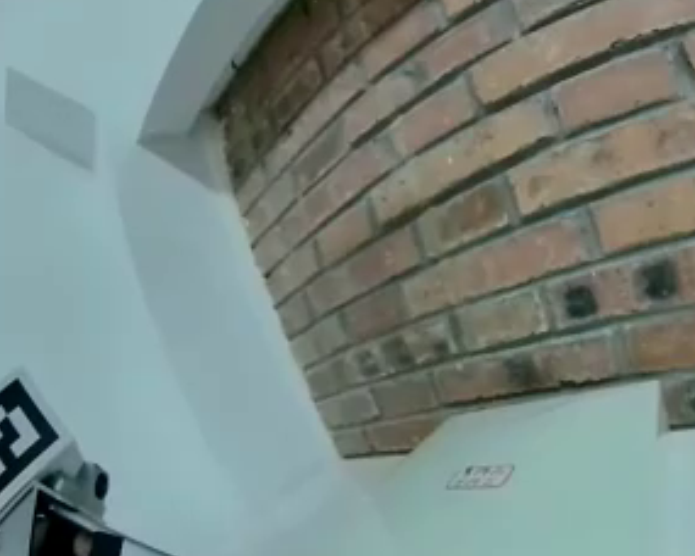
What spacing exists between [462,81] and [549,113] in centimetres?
10.4

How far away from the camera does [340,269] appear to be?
54.4cm

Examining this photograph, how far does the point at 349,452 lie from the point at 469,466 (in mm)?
414

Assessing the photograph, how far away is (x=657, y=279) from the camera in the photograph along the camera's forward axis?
0.792ft

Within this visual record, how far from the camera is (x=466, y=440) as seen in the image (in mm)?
287

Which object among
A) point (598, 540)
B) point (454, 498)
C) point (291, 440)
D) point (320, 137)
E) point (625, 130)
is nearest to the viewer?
point (598, 540)

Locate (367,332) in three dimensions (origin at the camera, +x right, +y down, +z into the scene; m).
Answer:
(0.025, 0.074, 0.522)

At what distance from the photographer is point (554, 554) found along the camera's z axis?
0.320 feet

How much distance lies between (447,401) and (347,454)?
0.901 ft

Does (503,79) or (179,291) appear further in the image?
(179,291)

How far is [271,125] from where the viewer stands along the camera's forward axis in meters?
0.62

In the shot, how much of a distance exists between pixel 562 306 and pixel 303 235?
395 mm

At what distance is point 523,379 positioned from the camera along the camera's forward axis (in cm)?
34.8

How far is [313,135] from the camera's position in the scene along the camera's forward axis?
0.55 metres

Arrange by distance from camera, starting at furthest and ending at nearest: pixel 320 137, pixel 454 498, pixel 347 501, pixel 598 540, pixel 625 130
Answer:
pixel 320 137 → pixel 347 501 → pixel 625 130 → pixel 454 498 → pixel 598 540

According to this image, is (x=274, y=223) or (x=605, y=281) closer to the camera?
(x=605, y=281)

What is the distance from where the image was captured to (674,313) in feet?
0.75

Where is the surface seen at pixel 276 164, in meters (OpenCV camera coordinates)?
(-0.111, -0.174, 0.625)

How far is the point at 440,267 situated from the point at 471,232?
55 millimetres

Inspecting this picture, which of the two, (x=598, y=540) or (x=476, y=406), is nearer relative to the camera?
(x=598, y=540)

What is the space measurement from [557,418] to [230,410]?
0.51 metres

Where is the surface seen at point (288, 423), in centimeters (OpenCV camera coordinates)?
(-11.0, 23.7, 63.0)

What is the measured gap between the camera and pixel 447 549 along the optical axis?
5.76 inches
